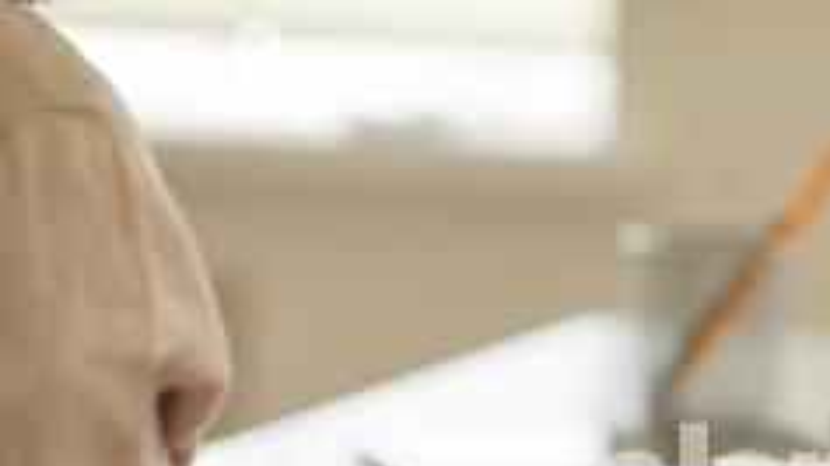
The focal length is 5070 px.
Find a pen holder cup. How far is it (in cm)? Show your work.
Pixel: (681, 310)
Edges: (684, 225), (730, 422)
Apparent size = √((730 - 684)² + (422 - 225)²) = 202 px
Actual size ≈ 10.6 cm
Depth = focal length · actual size / apparent size = 5070 · 10.6 / 202 = 266.0 cm
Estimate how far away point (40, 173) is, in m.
1.641
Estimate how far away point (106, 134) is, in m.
1.653
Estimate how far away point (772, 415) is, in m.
2.689
